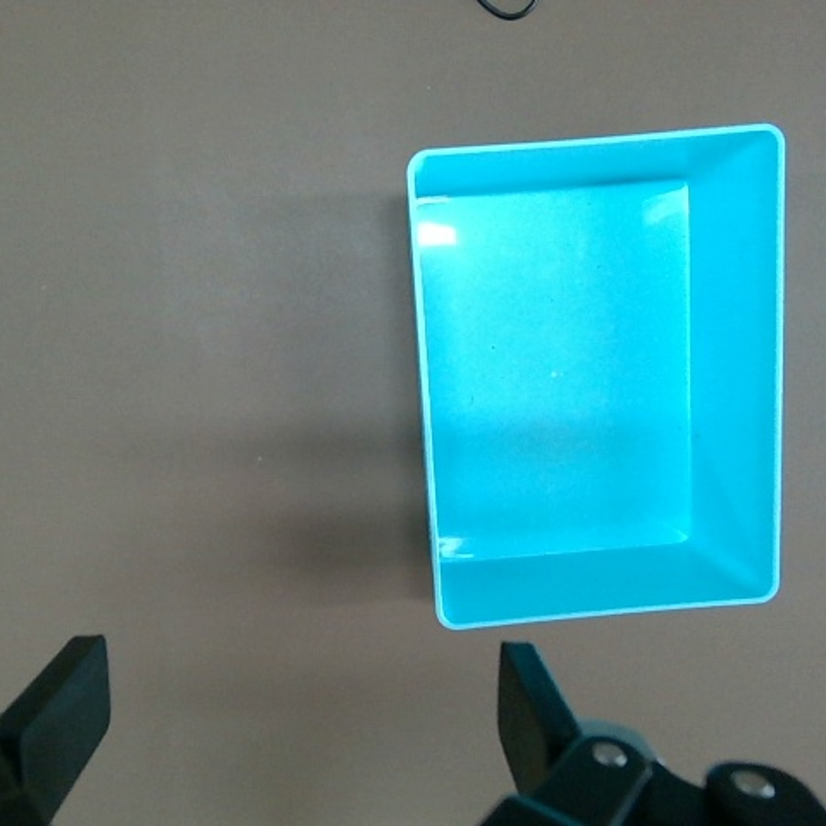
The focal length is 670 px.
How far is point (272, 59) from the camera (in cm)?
50.3
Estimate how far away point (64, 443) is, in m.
0.542
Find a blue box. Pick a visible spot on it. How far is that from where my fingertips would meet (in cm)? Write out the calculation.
Where the fingertips would meet: at (309, 658), depth ~ 16.4 cm
Blue box: at (599, 274), depth ~ 52.9 cm
Ahead = object depth - fingertip depth = 52.9 - 16.4 = 36.5 cm
Right of the fingertips ~ 20.7 cm
Down from the fingertips ~ -17.2 cm
Distance = sqrt(ahead**2 + right**2 + down**2) = sqrt(36.5**2 + 20.7**2 + (-17.2)**2) = 45.3 cm
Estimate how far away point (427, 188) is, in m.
0.498
